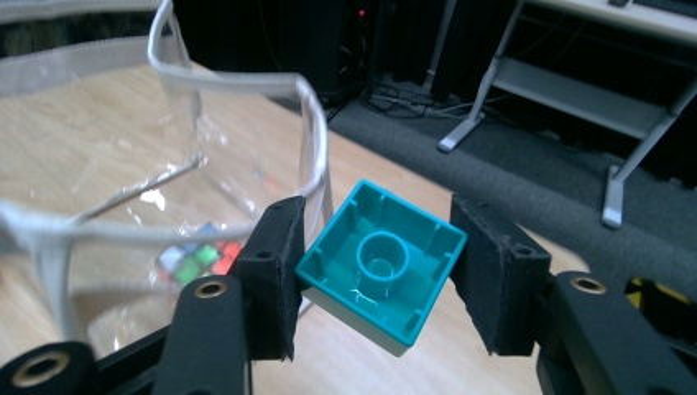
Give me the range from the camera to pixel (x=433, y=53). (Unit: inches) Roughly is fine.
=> 80 inches.
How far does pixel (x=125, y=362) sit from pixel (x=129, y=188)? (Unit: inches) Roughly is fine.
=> 16 inches.
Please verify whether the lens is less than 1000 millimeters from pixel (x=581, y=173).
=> No.
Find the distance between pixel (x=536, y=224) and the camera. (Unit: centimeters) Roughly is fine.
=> 141 centimeters.
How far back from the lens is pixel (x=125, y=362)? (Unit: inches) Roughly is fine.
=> 2 inches.
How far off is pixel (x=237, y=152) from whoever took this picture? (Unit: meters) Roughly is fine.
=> 0.49 meters.
